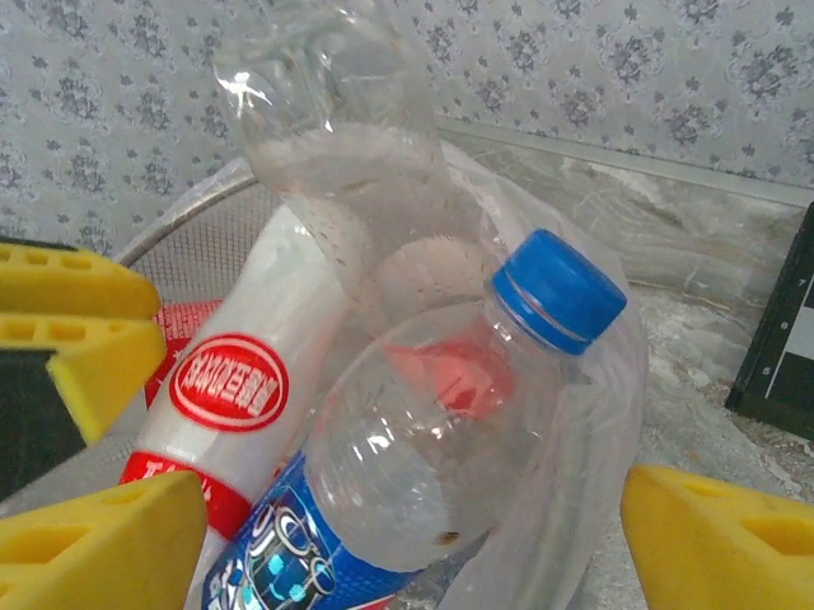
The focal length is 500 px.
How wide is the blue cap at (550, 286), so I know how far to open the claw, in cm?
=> Somewhere near 2.8 cm.
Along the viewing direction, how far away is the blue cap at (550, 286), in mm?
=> The camera is 114 mm from the blue cap at (550, 286).
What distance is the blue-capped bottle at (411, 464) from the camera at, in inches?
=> Roughly 4.9 in from the viewpoint.
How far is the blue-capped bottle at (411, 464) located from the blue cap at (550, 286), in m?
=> 0.056 m
